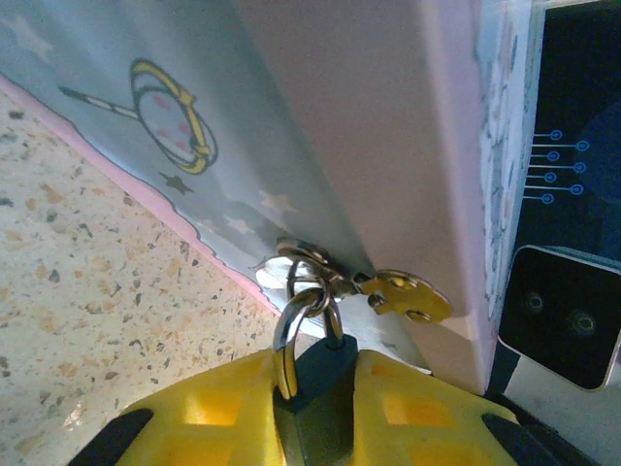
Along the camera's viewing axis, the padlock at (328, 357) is 79 mm out.
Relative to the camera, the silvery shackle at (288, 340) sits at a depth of 73 mm.
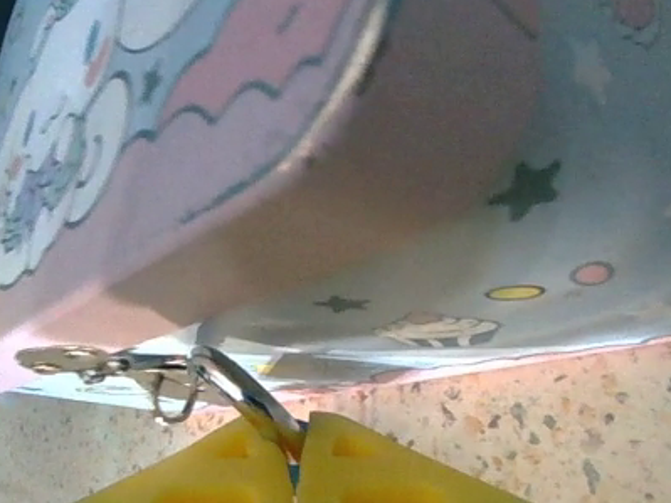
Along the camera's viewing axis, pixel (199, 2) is 66 mm out.
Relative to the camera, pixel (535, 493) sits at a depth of 107 mm.
